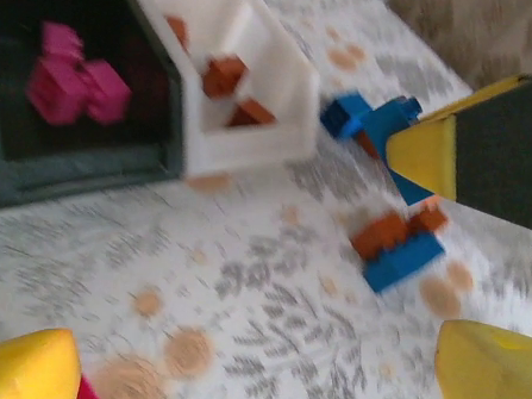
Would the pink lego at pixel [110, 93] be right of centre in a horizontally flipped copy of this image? yes
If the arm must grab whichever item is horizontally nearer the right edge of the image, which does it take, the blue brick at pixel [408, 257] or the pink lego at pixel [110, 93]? the blue brick
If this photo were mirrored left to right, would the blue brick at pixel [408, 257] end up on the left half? yes
